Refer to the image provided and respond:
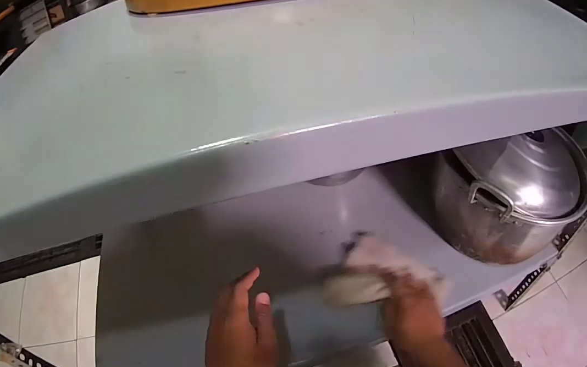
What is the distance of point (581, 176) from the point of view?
0.431 meters

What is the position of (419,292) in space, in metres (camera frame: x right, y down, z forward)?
(0.198, 0.173, 0.490)

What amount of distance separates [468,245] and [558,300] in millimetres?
564

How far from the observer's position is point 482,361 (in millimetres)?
695

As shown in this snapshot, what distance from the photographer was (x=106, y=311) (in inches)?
21.73

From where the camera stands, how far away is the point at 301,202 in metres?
0.692

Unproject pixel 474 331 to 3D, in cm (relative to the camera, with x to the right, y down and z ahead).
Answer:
(47.7, 38.9, 74.0)

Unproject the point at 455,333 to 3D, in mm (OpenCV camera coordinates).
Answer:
(421, 392, 753)

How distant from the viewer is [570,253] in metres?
0.805

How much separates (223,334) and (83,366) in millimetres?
779

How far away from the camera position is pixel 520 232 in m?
0.471

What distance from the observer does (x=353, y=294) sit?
1.672ft

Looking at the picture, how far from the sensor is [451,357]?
39.0 cm

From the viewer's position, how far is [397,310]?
47.4 centimetres

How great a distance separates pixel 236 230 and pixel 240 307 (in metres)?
0.312
